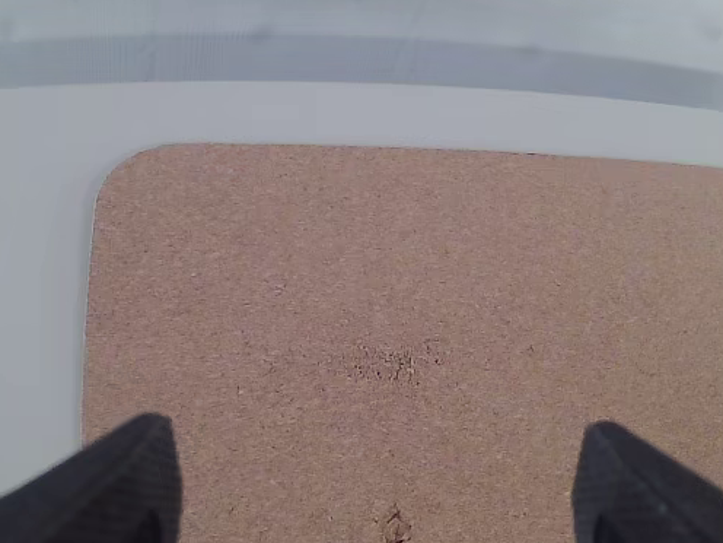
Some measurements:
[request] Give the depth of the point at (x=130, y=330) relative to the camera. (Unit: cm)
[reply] Around 32.0 cm
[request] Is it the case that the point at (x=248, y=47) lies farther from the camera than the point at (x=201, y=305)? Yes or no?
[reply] Yes
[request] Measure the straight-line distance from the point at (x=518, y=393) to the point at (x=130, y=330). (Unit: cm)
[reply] Around 16.5 cm
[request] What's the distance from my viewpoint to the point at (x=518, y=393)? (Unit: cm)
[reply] Around 33.5 cm
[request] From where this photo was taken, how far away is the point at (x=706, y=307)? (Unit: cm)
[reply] Around 37.9 cm
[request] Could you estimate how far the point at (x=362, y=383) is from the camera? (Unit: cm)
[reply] Around 32.6 cm
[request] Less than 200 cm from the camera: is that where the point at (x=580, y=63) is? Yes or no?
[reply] Yes
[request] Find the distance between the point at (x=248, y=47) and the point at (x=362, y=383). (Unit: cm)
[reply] Around 49.2 cm
